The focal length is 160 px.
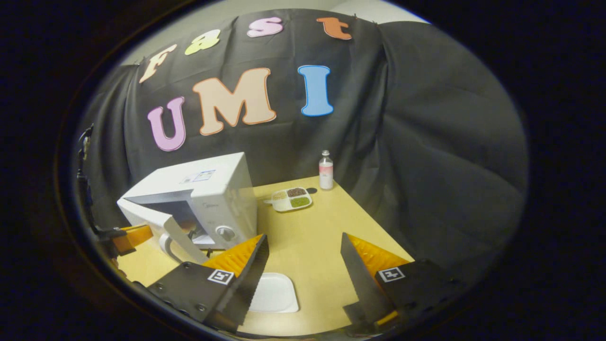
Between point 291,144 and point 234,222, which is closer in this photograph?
point 234,222

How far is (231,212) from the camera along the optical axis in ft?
0.886

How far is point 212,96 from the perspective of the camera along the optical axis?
0.499 metres

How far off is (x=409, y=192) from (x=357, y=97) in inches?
25.02

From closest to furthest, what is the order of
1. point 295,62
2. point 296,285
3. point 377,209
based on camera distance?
point 296,285 < point 295,62 < point 377,209

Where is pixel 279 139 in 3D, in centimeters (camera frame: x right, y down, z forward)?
(-11.1, -18.7, 67.7)

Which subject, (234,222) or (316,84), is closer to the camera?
(234,222)

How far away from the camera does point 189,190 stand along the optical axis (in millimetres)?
254

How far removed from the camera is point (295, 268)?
0.312m

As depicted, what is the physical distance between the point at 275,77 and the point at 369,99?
51.3cm

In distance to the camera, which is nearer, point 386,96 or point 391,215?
point 386,96

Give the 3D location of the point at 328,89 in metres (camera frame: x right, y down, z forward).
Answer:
(0.123, -0.465, 0.617)

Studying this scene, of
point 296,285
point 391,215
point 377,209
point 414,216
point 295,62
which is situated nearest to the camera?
point 296,285

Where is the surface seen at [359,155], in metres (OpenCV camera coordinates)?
(0.322, -0.123, 0.819)

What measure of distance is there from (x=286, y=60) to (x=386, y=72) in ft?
1.926

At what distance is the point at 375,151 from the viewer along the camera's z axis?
0.825 metres

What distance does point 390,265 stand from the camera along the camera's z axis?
7.3cm

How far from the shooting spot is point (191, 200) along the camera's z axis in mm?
266

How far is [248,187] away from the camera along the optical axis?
46.9 centimetres

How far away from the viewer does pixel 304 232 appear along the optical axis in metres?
0.436

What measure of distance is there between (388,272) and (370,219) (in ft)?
1.415

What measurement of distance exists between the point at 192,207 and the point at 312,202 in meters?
0.431

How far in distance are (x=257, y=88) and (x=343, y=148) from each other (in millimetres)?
546
